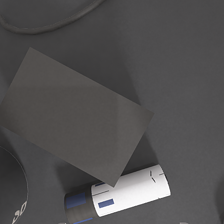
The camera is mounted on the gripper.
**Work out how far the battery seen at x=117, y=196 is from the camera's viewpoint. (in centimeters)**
About 14 cm.

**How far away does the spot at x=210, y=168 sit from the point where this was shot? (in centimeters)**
About 16 cm.

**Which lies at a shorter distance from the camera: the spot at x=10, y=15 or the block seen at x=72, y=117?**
The block seen at x=72, y=117.

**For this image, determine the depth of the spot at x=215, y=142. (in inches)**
About 6 in.

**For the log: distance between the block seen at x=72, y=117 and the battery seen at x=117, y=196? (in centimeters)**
About 6 cm.

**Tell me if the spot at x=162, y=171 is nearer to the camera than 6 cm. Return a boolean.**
False

